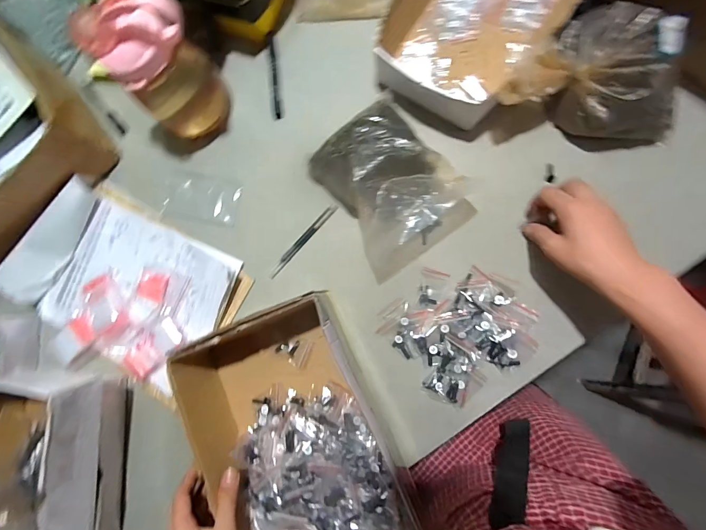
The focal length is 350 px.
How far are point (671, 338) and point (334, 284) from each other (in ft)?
1.163

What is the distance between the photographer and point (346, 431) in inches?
17.52

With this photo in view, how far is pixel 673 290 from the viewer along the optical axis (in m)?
0.334

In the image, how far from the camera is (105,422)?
45.0cm

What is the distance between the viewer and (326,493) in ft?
1.408

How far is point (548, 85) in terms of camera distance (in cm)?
41.1

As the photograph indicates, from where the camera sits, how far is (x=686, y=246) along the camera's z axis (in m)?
0.449

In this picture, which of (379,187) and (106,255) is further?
(106,255)

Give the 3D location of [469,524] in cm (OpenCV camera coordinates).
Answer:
(11.8, 26.6, 37.6)

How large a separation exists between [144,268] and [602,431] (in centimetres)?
137.6

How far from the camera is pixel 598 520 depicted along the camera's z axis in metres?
0.338

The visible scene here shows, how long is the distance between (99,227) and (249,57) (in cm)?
35.0

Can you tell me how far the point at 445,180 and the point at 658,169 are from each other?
10.63 inches

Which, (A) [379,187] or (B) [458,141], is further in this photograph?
(B) [458,141]

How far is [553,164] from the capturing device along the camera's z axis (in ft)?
1.527

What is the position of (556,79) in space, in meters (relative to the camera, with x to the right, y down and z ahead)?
(0.232, -0.212, 0.406)

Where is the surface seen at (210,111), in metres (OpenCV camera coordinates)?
(-0.220, -0.235, 0.513)

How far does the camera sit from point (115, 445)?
0.479 meters

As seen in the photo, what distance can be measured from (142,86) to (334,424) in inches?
18.47

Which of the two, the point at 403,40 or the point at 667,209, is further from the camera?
the point at 403,40

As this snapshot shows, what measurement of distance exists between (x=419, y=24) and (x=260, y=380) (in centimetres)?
56.0
